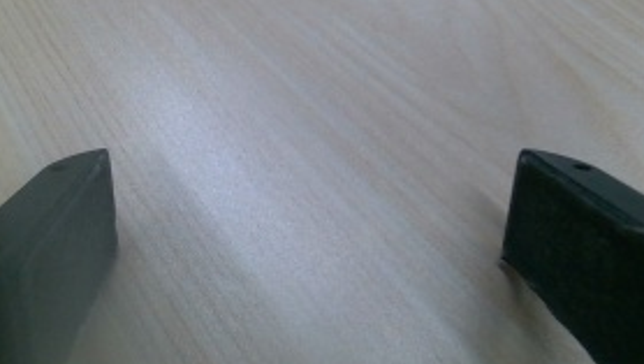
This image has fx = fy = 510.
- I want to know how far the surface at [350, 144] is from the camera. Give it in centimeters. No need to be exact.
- ~12 centimeters
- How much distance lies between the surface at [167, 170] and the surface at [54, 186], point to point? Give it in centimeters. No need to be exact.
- ~4 centimeters
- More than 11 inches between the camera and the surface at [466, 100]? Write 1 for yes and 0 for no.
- 0
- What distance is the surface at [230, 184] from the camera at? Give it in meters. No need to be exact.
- ~0.11 meters
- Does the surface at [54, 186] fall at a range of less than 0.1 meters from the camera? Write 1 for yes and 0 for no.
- 1
